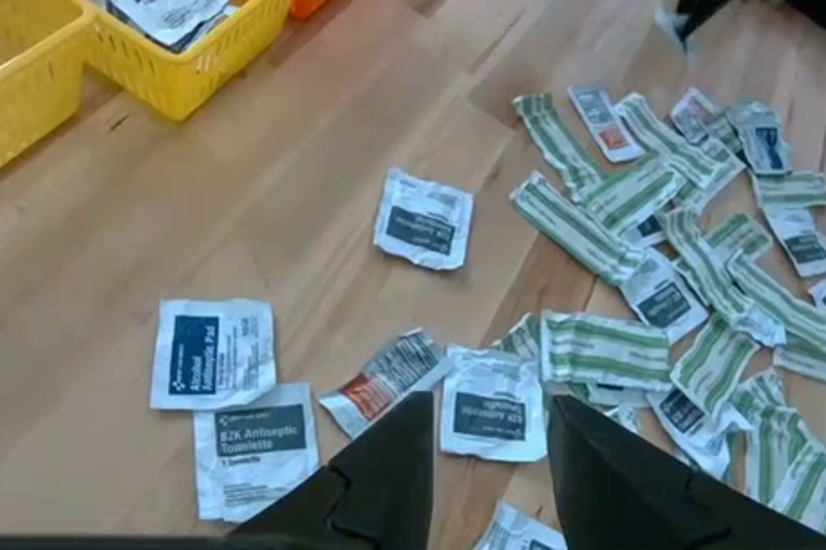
distance from camera to the white square packet seen at (214, 366)? In centimetres, please. No need to be exact. Format: JSON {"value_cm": 26}
gripper aperture needed for the white square packet seen at (214, 366)? In centimetres, please. No need to be exact. Format: JSON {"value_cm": 5}
